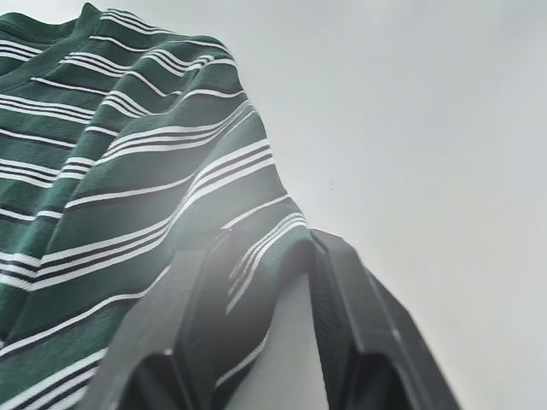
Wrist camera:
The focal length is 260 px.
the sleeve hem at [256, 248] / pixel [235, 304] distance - 2.0 cm
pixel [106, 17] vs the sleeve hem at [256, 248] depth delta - 5.4 cm
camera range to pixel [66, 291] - 8.2 cm
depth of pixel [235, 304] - 8.4 cm
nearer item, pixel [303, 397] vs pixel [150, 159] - pixel [303, 397]
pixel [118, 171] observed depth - 9.2 cm
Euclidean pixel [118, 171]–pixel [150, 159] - 1.2 cm
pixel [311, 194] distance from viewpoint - 10.4 cm
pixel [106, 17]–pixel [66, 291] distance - 15.3 cm
